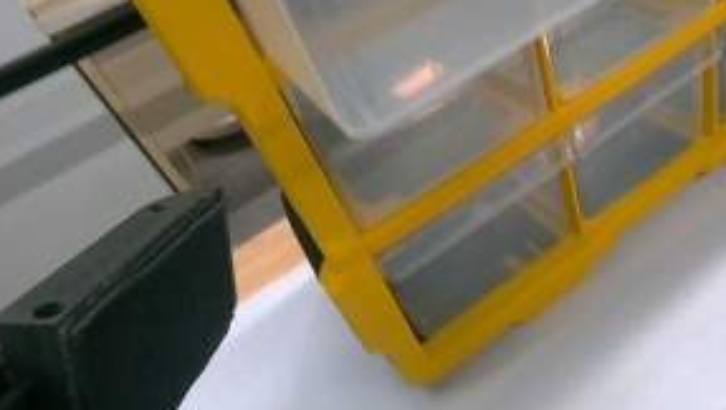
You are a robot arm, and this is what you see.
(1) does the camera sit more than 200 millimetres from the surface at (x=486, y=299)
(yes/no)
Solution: yes
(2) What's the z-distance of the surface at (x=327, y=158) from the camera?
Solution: 228 millimetres
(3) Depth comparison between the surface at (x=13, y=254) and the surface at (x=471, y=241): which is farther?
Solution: the surface at (x=13, y=254)
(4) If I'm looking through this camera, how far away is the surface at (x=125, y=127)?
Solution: 1349 millimetres
